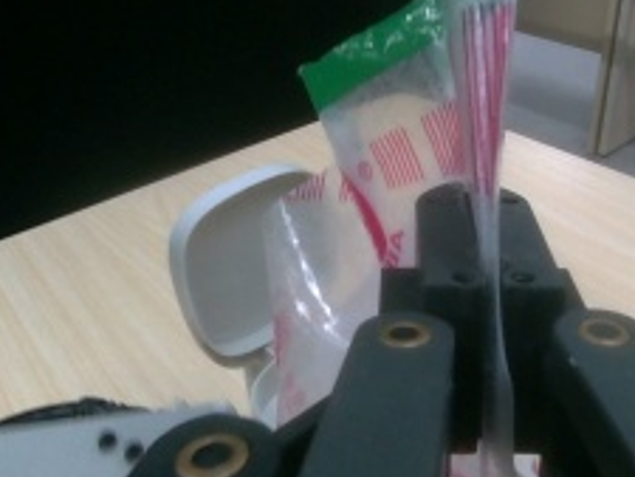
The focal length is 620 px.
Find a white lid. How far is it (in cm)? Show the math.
Location: (215, 241)
Endpoints: (207, 346), (247, 173)
Size in pixels = √((247 - 207)² + (346 - 173)²) = 178 px
True size ≈ 7.3 cm
Distance from the camera = focal length · true size / size in pixels = 620 · 7.3 / 178 = 25.4 cm
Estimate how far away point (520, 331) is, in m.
0.079
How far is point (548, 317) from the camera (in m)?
0.079
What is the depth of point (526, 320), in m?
0.079
